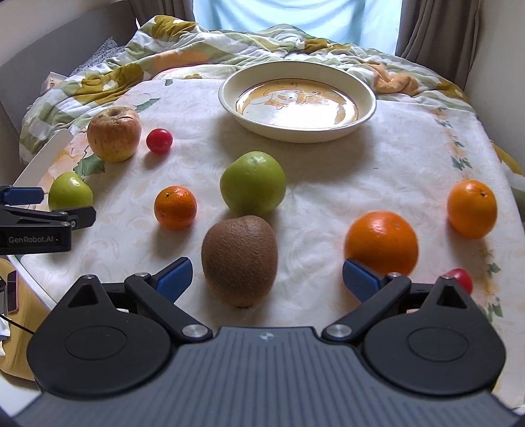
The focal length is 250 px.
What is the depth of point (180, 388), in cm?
3.6
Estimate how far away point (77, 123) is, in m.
0.655
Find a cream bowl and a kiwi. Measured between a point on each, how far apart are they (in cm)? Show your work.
Cream bowl: pixel (252, 76), depth ~ 32.2 cm
Kiwi: pixel (239, 248), depth ~ 14.4 cm
Gap across the image ~ 20.9 cm
Depth gap = 32.2 - 14.4 = 17.8 cm
Straight-line distance = sqrt(gap across the image**2 + depth gap**2) = sqrt(20.9**2 + 17.8**2) = 27.5 cm
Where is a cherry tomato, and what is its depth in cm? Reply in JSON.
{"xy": [159, 140], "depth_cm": 24.3}
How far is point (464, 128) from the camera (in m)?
0.281
